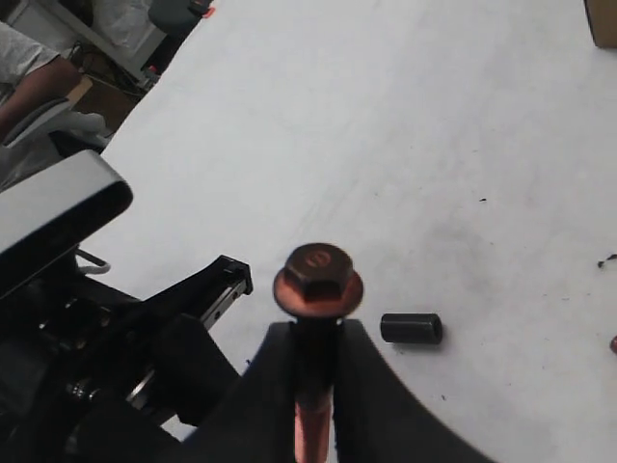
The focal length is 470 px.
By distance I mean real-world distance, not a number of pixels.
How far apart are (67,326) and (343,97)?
0.31 metres

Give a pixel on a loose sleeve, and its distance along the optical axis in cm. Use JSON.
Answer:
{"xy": [412, 328], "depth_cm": 28.0}

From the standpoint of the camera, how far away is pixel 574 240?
27.0 cm

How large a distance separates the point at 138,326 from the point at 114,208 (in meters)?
0.05

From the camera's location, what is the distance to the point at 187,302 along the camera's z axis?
7.51 inches

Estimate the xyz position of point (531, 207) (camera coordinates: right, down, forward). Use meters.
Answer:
(0.129, -0.001, 0.291)

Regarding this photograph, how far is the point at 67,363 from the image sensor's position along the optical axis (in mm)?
178

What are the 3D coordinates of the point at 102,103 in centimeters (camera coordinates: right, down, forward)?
(-73.0, -35.3, 159.2)

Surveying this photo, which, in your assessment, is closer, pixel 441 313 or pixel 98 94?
pixel 441 313

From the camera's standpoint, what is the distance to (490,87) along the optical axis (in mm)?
348

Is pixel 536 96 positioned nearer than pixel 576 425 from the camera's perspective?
No

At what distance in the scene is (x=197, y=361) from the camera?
0.17 metres

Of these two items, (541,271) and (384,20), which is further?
(384,20)

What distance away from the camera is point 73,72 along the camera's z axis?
1.06m

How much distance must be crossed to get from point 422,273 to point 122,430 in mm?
208

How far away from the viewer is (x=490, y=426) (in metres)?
0.25

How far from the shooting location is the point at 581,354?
0.797 ft

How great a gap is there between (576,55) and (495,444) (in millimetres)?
251
